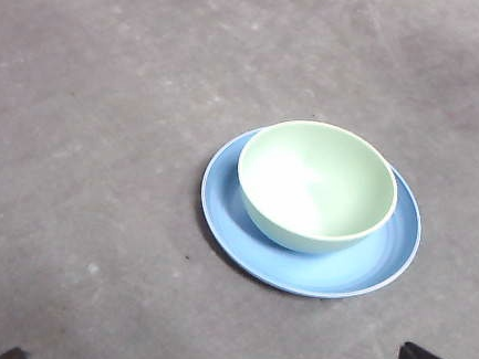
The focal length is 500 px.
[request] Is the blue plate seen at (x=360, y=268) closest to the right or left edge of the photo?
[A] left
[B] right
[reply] [B] right
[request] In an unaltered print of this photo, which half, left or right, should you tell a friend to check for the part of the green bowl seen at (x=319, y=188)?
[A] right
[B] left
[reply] [A] right
